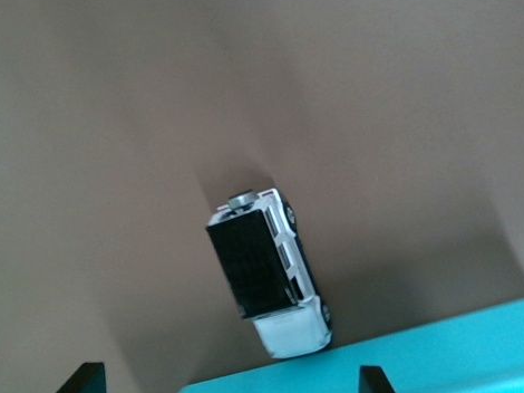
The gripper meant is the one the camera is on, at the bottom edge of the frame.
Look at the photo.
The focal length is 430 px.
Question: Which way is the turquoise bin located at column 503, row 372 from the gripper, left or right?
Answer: In the photo, the turquoise bin is found to the right of the gripper.

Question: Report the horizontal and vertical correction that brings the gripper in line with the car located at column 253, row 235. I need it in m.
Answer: Aiming the tool tip at the car without moving forward requires 0.005 meters right and 0.037 meters up.

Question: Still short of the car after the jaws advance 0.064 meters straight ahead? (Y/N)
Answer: Y.

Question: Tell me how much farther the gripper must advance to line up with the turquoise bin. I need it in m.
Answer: Looking down the gripper's axis, the fingertips are behind the turquoise bin by 0.033 meters.

